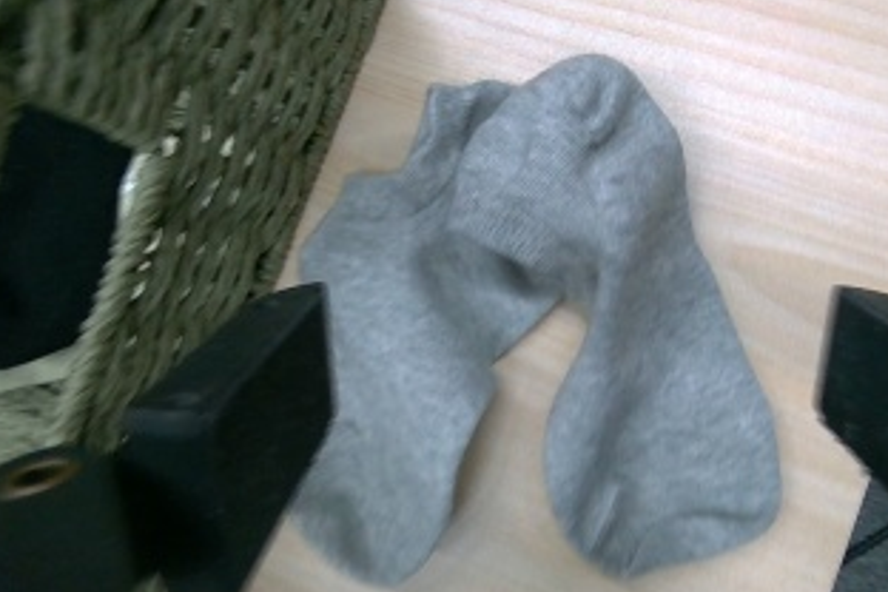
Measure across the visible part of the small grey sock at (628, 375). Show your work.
Physical size ≈ 14.7 cm
Opposite edges: (530, 82), (691, 560)
Size in the image = √((691 − 530)² + (560 − 82)²) = 504 px
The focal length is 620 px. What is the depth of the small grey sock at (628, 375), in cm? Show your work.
Depth = focal length × physical size / size in the image = 620 × 14.7 / 504 = 18.1 cm
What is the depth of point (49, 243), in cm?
18.3
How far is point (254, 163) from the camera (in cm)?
17.1
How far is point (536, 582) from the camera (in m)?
0.19
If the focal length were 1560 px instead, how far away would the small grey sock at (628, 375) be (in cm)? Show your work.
Depth = focal length × physical size / size in the image = 1560 × 14.7 / 504 = 45.5 cm
